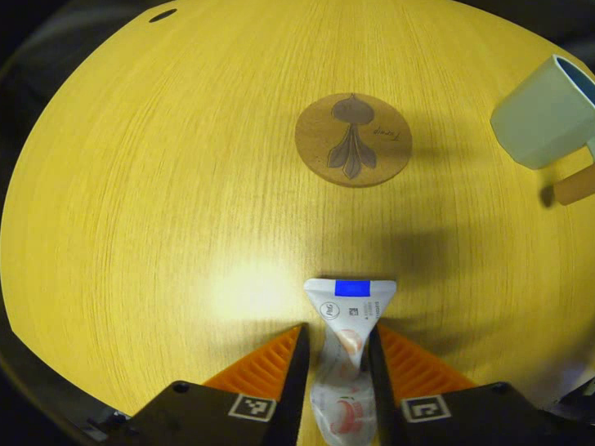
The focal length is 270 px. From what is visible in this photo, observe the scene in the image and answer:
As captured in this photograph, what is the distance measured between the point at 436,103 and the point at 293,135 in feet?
0.426

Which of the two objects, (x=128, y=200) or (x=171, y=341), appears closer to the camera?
(x=171, y=341)

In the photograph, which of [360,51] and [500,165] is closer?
[500,165]

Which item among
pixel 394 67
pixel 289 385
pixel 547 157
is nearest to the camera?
pixel 289 385

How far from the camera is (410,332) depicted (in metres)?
0.146

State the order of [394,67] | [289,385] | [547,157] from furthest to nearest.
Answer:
[394,67] > [547,157] > [289,385]

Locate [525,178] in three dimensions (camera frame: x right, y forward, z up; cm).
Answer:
(20.2, 16.5, 4.8)

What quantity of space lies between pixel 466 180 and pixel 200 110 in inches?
8.68

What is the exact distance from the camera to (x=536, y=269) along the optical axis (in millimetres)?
148

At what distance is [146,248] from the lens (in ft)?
0.542

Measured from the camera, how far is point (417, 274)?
0.154 meters

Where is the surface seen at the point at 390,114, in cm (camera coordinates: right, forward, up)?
(6.9, 18.0, 9.8)

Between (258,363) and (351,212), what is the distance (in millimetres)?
115

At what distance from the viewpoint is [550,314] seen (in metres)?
0.137

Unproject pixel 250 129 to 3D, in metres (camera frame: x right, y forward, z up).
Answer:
(-0.037, 0.181, 0.078)

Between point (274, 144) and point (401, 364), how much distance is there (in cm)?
17.1

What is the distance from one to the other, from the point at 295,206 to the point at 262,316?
82 millimetres

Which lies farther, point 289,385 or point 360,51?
point 360,51

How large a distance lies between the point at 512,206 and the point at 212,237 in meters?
0.232

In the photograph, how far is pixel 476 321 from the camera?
144mm

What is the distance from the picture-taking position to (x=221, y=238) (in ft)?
0.541

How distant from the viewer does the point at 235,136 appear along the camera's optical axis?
180mm

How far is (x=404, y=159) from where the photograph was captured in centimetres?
17.1
